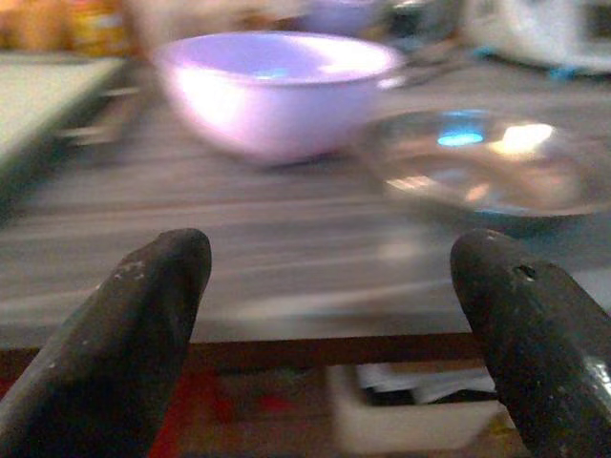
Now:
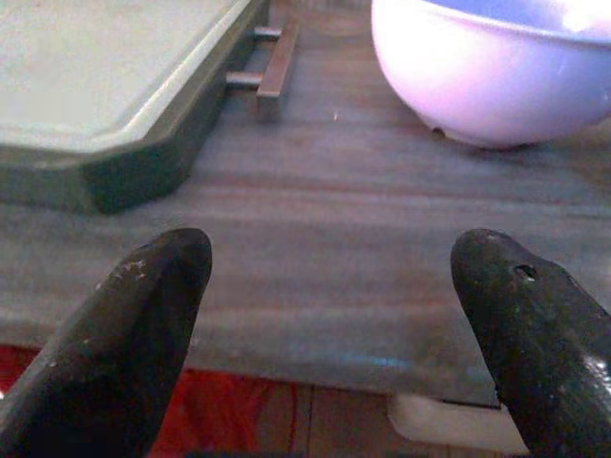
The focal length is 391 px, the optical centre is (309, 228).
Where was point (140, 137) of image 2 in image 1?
out of view
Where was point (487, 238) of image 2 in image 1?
on the gripper
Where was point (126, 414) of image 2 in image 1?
on the gripper
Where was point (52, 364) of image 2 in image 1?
on the gripper
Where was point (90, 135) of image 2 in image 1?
out of view
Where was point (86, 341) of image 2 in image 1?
on the gripper
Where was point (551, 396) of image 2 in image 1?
on the gripper
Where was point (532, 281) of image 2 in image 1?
on the gripper
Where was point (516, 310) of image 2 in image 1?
on the gripper
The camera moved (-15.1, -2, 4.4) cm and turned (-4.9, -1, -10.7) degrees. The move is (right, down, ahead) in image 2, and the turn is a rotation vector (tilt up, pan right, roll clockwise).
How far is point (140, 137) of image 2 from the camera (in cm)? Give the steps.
Match in image 1: out of view, so can't triangulate
Depth ≈ 13.9 cm
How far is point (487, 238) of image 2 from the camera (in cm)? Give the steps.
Match in image 1: it moves with the camera, so can't triangulate
Depth ≈ 9.3 cm
